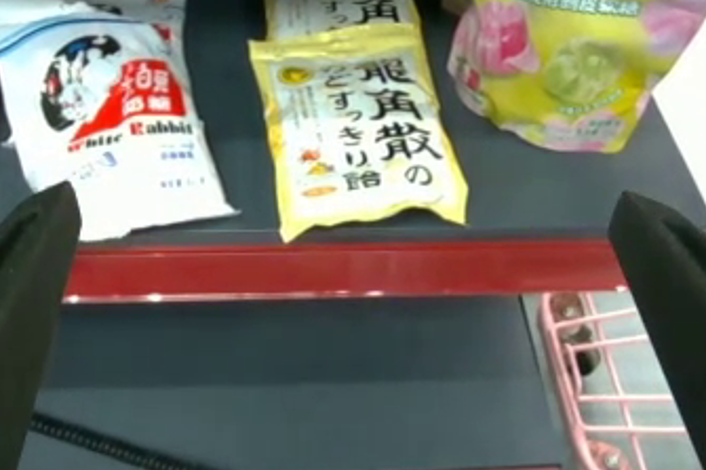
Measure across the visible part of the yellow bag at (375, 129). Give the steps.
Real size ≈ 12.1 cm
Endpoints: (271, 146), (440, 120)
Size in the image = sqrt((440 - 271)^2 + (146 - 120)^2) = 171 px
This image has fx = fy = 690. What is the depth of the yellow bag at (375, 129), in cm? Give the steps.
Distance = focal length * real size / size in the image = 690 * 12.1 / 171 = 48.8 cm
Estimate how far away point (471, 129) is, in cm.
51.6
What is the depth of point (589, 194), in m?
0.480
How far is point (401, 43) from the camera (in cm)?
54.3
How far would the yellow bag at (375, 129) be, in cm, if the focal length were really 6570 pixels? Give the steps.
Distance = focal length * real size / size in the image = 6570 * 12.1 / 171 = 464.9 cm
